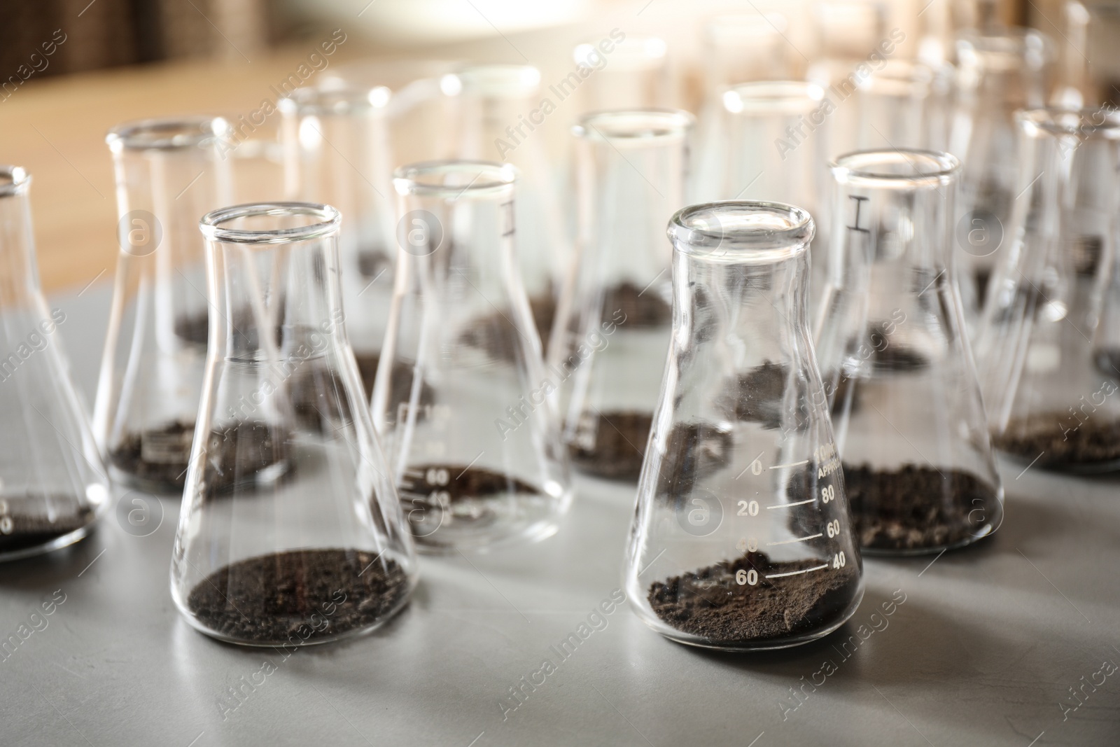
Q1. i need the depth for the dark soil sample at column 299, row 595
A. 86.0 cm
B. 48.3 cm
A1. B

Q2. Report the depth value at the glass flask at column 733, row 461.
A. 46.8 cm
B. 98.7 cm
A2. A

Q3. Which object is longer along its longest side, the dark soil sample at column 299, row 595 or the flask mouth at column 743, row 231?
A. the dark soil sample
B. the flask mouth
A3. A

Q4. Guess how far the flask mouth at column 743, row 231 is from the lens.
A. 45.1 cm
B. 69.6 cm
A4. A

